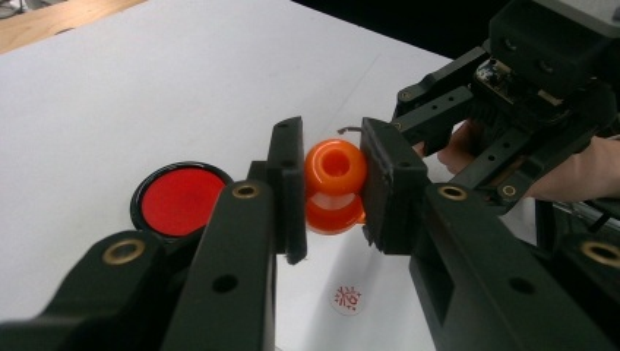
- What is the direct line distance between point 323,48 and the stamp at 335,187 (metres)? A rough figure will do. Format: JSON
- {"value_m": 0.35}
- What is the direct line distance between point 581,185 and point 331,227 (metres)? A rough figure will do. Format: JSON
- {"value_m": 0.17}
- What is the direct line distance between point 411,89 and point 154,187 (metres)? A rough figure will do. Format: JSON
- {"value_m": 0.18}
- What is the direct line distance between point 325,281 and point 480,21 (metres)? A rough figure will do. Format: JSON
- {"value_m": 0.48}
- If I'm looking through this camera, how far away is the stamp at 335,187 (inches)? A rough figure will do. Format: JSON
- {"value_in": 4}
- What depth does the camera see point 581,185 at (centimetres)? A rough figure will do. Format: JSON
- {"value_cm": 18}
